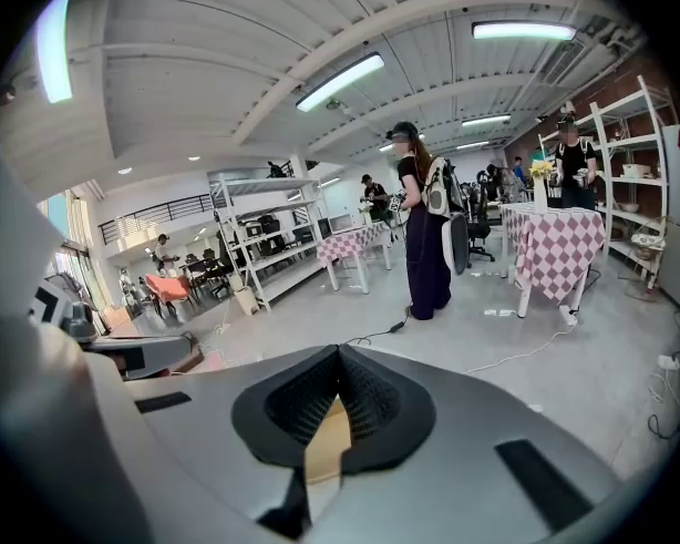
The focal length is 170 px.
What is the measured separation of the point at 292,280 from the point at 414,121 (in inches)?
179.58

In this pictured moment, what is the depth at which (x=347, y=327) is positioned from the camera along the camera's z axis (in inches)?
60.88

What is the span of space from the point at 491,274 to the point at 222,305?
3582 mm

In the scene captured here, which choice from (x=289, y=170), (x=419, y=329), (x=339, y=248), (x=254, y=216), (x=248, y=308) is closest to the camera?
(x=419, y=329)

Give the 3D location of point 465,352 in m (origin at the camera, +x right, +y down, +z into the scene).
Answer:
(0.817, 0.537, 0.882)

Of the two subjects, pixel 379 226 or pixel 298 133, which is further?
pixel 298 133

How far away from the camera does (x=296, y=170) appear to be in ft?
11.450

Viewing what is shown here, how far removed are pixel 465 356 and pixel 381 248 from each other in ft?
10.115

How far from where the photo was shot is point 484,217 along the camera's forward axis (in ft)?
5.438

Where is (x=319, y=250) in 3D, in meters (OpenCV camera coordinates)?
(-0.269, -0.276, 2.178)

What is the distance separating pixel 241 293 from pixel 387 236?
2243 mm

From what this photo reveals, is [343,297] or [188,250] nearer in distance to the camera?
[343,297]

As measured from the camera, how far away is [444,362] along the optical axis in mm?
886

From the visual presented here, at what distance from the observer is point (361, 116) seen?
2.612 meters

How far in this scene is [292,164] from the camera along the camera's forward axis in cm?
345.2

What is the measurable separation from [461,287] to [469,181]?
4950mm

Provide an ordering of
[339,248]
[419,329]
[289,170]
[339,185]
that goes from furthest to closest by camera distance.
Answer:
[289,170]
[339,185]
[339,248]
[419,329]

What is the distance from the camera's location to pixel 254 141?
2428 millimetres

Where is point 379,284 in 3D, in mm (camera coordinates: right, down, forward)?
(523, 164, 2192)

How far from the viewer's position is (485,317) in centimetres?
106.0

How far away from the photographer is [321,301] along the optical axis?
2.151 metres

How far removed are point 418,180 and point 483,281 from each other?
134.2 centimetres

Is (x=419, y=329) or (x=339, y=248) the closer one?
(x=419, y=329)
